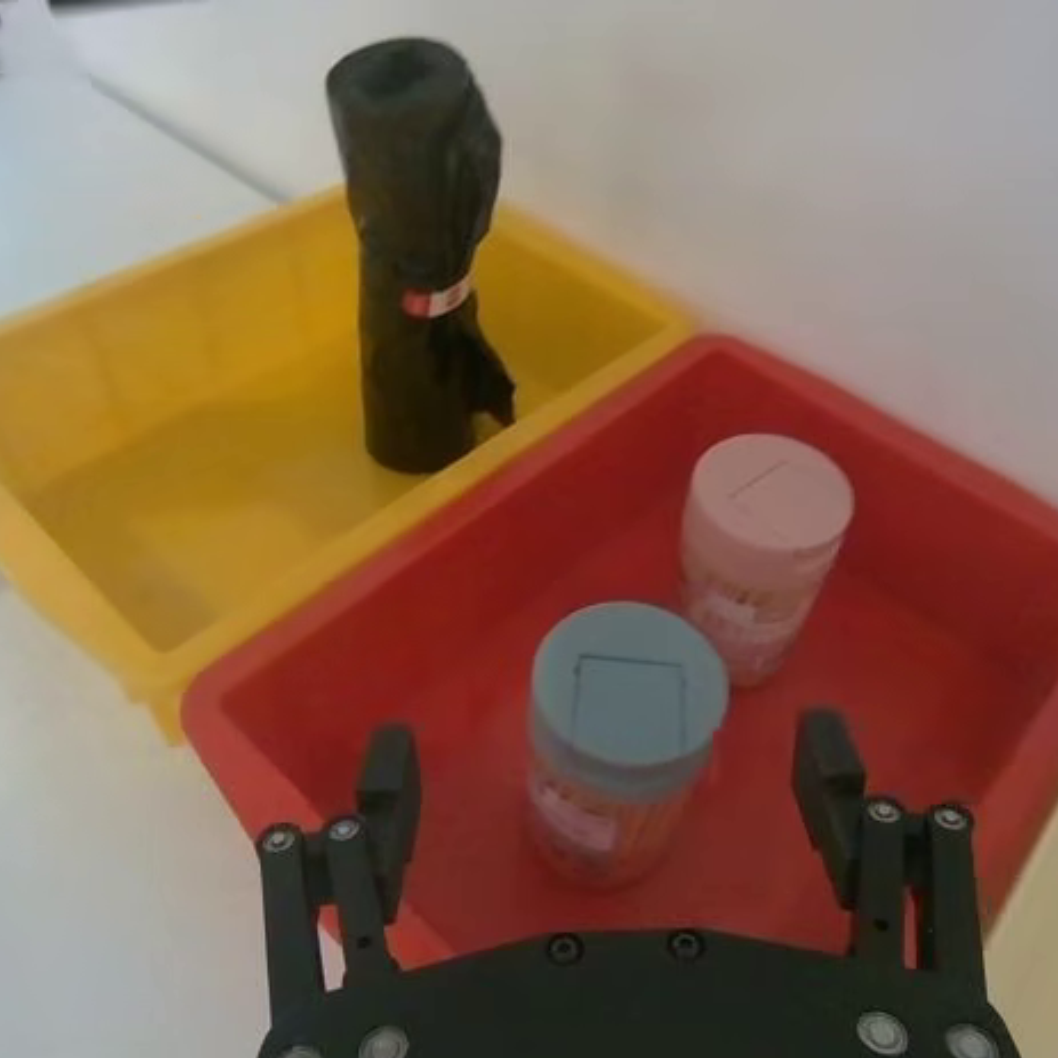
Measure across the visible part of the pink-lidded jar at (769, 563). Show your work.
Actual size ≈ 4.6 cm
Opposite edges: (683, 529), (821, 584)
Size in the image = √((821 − 683)² + (584 − 529)²) = 149 px
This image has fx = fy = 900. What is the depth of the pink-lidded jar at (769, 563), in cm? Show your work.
Depth = focal length × actual size / size in the image = 900 × 4.6 / 149 = 27.8 cm
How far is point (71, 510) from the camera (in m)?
0.354
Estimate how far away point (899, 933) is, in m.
0.133
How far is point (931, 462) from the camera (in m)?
0.313
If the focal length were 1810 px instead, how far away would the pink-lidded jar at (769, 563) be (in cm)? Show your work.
Depth = focal length × actual size / size in the image = 1810 × 4.6 / 149 = 55.9 cm
